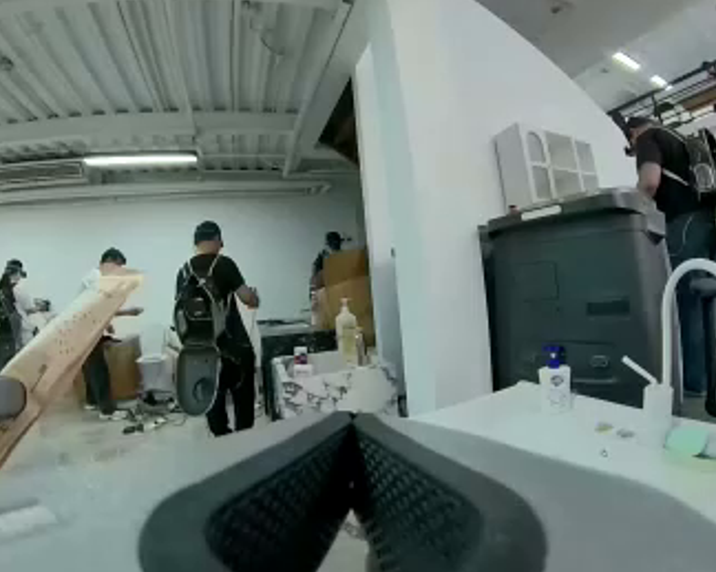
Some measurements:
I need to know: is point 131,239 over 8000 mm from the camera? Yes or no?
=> No.
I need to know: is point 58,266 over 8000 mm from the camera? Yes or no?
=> No.
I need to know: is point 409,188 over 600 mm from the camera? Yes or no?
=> Yes.
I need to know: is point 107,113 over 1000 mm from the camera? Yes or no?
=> Yes.
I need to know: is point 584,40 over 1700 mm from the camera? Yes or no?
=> Yes.
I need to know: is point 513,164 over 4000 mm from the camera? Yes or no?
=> No.
